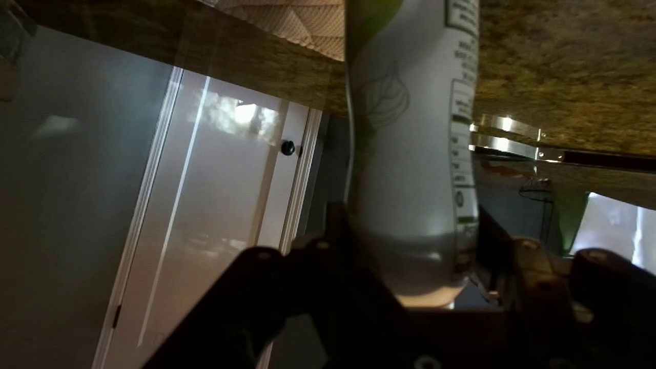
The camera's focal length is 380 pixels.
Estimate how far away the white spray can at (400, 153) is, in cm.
13.5
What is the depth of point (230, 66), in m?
0.514
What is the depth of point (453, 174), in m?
0.131
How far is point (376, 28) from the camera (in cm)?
12.8
